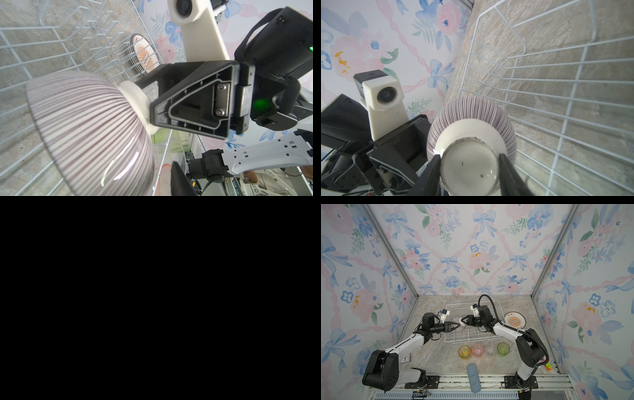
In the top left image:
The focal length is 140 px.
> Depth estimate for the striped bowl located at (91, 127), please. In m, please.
about 0.059 m
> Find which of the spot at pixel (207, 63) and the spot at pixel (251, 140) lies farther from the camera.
the spot at pixel (251, 140)
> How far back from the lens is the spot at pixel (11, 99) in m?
about 0.167 m
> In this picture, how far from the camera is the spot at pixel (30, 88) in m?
about 0.057 m
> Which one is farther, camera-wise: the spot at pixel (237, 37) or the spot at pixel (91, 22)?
the spot at pixel (237, 37)
